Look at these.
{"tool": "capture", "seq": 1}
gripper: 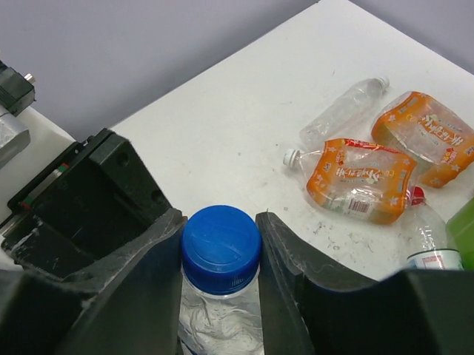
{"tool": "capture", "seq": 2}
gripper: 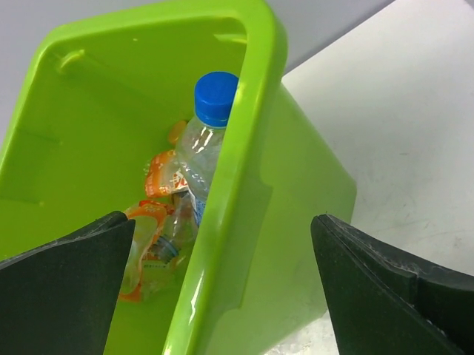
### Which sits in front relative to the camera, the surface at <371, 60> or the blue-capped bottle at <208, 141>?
The blue-capped bottle at <208, 141> is nearer the lens.

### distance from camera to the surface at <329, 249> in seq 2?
Approximately 0.124 m.

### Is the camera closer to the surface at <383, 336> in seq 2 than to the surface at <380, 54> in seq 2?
Yes

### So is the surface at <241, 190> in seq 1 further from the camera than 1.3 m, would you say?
No

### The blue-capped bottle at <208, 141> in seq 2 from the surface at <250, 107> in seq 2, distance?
0.053 m

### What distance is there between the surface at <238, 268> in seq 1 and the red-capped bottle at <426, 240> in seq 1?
Roughly 0.417 m.

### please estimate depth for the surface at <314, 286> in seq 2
0.397 m.

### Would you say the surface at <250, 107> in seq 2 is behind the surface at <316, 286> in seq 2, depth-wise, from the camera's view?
No

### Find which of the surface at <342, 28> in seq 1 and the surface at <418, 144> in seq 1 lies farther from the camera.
I think the surface at <342, 28> in seq 1.

